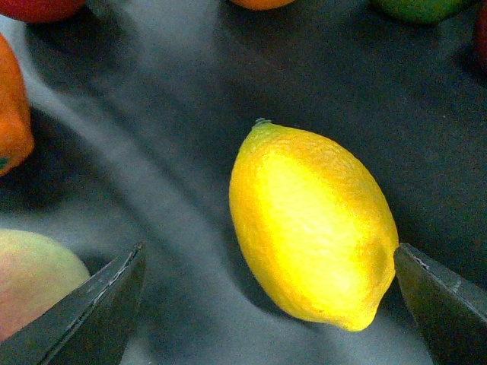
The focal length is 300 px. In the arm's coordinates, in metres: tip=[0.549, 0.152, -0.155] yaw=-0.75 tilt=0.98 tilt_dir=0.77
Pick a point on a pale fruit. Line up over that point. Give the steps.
Pale fruit: at (30, 282)
Spot straight below the gripper: (262, 261)
Gap right in the picture: about -0.080 m
Gap up in the picture: about -0.009 m
Picture right, in the arm's axes = (cos(yaw), sin(yaw)) = (cos(-0.75), sin(-0.75)) = (0.732, -0.682)
Picture up, in the arm's axes = (-sin(yaw), cos(yaw)) = (0.682, 0.732)
Move = gap right * picture right + gap up * picture up = -0.080 * (0.732, -0.682) + (-0.009) * (0.682, 0.732) = (-0.065, 0.048) m
New position = tip + move = (0.549, 0.152) + (-0.065, 0.048) = (0.484, 0.200) m
Distance to move = sqrt((-0.065)^2 + 0.048^2) = 0.081 m
Lined up already (within 0.02 m)? 0.081 >= 0.02, so no
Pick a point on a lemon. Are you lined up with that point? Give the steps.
Lemon: at (312, 223)
Spot straight below the gripper: (262, 261)
Gap right in the picture: about 0.016 m
Gap up in the picture: about 0.011 m
Picture right, in the arm's axes = (cos(yaw), sin(yaw)) = (cos(-0.75), sin(-0.75)) = (0.732, -0.682)
Picture up, in the arm's axes = (-sin(yaw), cos(yaw)) = (0.682, 0.732)
Move = gap right * picture right + gap up * picture up = 0.016 * (0.732, -0.682) + 0.011 * (0.682, 0.732) = (0.019, -0.003) m
New position = tip + move = (0.549, 0.152) + (0.019, -0.003) = (0.568, 0.149) m
Distance to move = sqrt(0.019^2 + (-0.003)^2) = 0.019 m
Lined up (within 0.02 m)? 0.019 < 0.02, so yes
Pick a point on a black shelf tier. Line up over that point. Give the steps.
Black shelf tier: at (153, 152)
Spot straight below the gripper: (262, 261)
Gap right in the picture: about -0.058 m
Gap up in the picture: about 0.074 m
Picture right, in the arm's axes = (cos(yaw), sin(yaw)) = (cos(-0.75), sin(-0.75)) = (0.732, -0.682)
Picture up, in the arm's axes = (-sin(yaw), cos(yaw)) = (0.682, 0.732)
Move = gap right * picture right + gap up * picture up = -0.058 * (0.732, -0.682) + 0.074 * (0.682, 0.732) = (0.008, 0.094) m
New position = tip + move = (0.549, 0.152) + (0.008, 0.094) = (0.557, 0.246) m
Distance to move = sqrt(0.008^2 + 0.094^2) = 0.094 m
Lined up already (within 0.02 m)? 0.094 >= 0.02, so no
